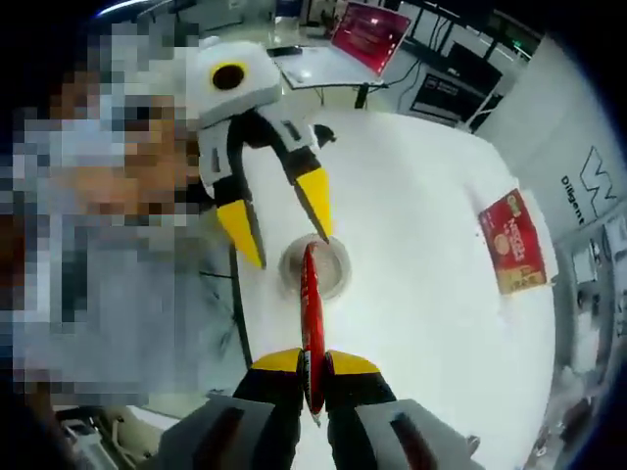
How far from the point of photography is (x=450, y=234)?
16.76 inches

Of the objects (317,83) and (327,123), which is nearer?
(317,83)

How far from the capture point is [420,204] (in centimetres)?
44.1

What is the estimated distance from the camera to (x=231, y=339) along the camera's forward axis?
422 mm

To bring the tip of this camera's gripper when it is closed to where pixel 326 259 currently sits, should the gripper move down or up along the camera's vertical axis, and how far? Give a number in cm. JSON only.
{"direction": "up", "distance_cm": 4.8}

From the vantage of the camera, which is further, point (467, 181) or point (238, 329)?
point (467, 181)

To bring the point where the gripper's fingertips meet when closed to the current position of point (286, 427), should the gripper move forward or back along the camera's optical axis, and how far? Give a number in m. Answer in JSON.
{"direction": "back", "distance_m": 0.078}

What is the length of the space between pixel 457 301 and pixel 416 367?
173mm

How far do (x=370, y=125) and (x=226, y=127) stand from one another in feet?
1.725

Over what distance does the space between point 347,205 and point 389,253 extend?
0.422 ft

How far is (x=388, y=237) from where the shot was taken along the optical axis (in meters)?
0.401

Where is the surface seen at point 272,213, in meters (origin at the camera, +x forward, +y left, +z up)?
(0.390, 0.080, 0.075)

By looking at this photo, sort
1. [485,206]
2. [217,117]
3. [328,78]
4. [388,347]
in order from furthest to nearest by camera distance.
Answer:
[485,206]
[328,78]
[388,347]
[217,117]

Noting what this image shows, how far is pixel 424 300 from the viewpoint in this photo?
0.368 m

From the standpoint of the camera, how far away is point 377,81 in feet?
1.326

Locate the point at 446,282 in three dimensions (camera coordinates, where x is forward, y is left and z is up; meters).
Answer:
(0.386, -0.288, -0.064)

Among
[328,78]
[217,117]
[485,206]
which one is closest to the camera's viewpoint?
[217,117]

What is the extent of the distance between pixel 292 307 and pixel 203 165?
0.872ft

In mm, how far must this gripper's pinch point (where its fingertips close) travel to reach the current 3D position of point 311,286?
39

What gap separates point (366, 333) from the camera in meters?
0.339

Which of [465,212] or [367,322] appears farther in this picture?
[465,212]

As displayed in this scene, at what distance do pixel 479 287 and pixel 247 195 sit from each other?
0.540m

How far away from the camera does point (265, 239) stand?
37.2cm

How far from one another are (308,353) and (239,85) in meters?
0.190

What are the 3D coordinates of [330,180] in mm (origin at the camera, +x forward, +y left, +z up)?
(429, -35, 156)

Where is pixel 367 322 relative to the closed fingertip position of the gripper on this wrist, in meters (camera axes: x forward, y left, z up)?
(0.218, -0.083, -0.068)

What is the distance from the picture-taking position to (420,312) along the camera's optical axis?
1.179 feet
